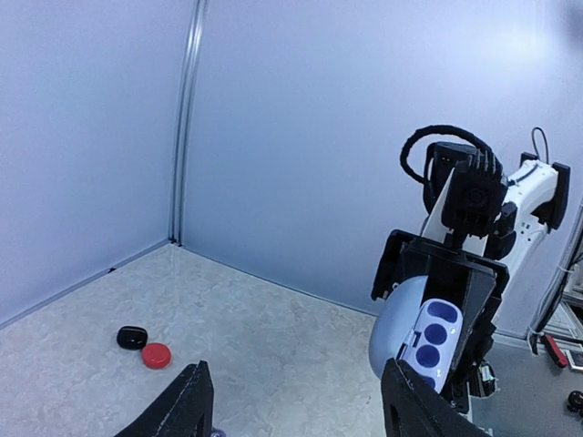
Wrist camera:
the spot at (148,336) distance from lens: 20 inches
the spot at (318,269) distance from lens: 32 inches
closer to camera (the spot at (287,103) vs the spot at (447,248)): the spot at (447,248)
real distance the spot at (450,71) to the spot at (447,248): 21 inches
